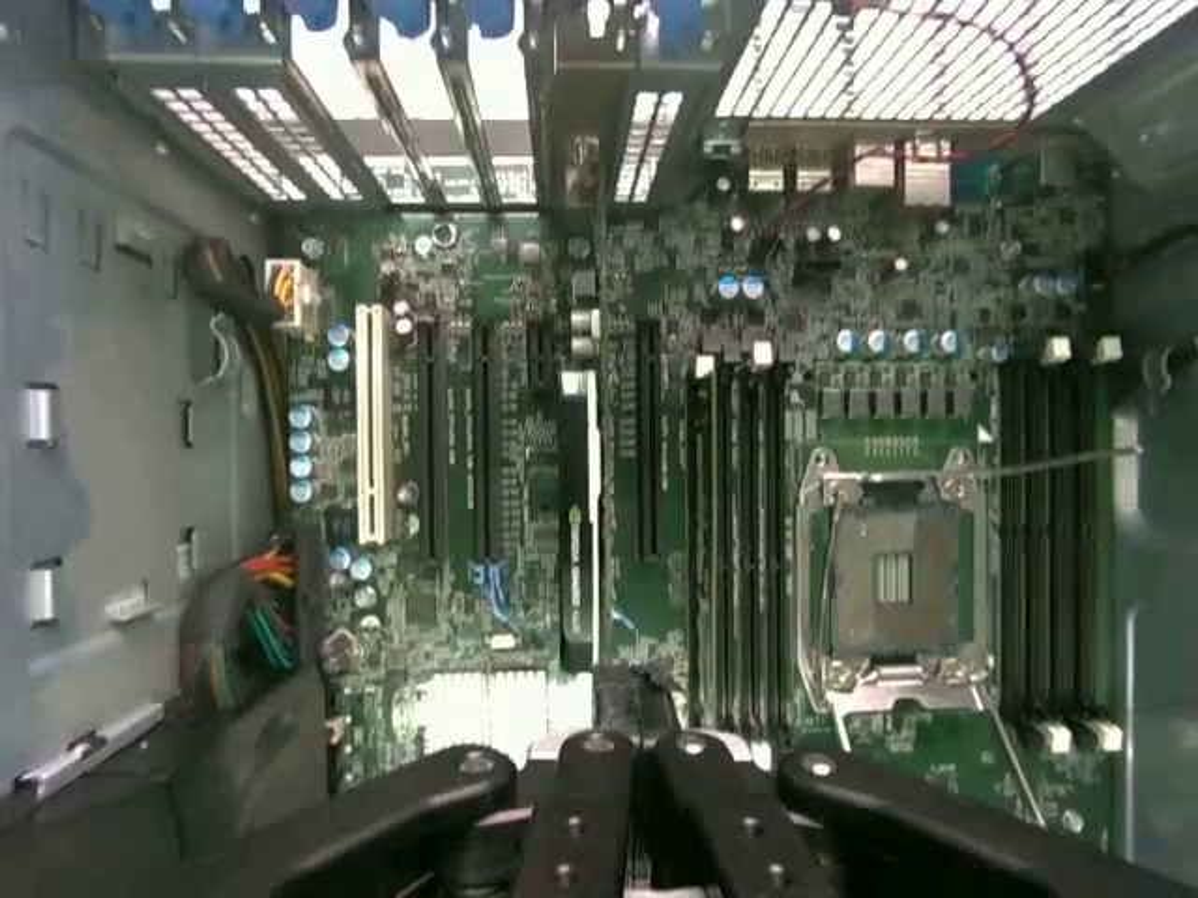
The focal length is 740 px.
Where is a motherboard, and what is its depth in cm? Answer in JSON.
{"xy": [759, 449], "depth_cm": 28.4}
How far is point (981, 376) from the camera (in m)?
0.289
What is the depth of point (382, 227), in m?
0.278
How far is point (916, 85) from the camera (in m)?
0.224
